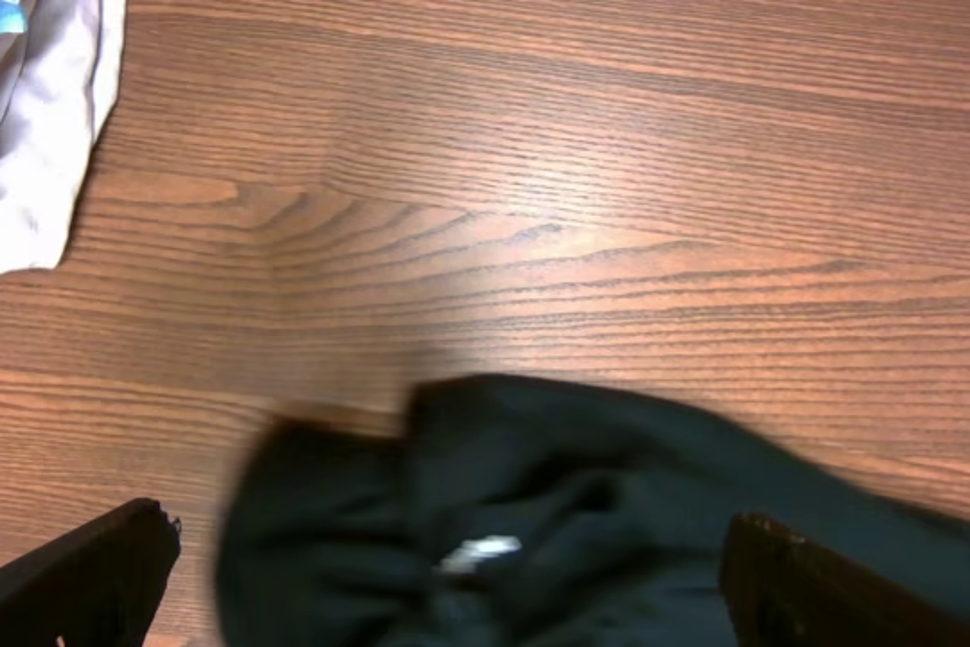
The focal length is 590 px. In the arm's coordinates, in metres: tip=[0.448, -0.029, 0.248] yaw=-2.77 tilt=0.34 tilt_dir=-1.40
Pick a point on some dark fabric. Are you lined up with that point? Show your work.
Dark fabric: pixel (599, 473)
Where the gripper would land: (415, 329)
Offset right in the image ~ 0.111 m
Offset up in the image ~ -0.086 m
Image right, in the arm's axes = (cos(yaw), sin(yaw)) = (cos(-2.77), sin(-2.77)) = (-0.932, -0.363)
Image up, in the arm's axes = (-sin(yaw), cos(yaw)) = (0.363, -0.932)
Move = offset right * image right + offset up * image up = 0.111 * (-0.932, -0.363) + (-0.086) * (0.363, -0.932) = (-0.135, 0.040) m
Goal = tip + move = (0.448, -0.029) + (-0.135, 0.040) = (0.313, 0.011) m
Length of the move = sqrt((-0.135)**2 + 0.040**2) = 0.141 m
Lined up (within 0.02 m)? 0.141 >= 0.02, so no
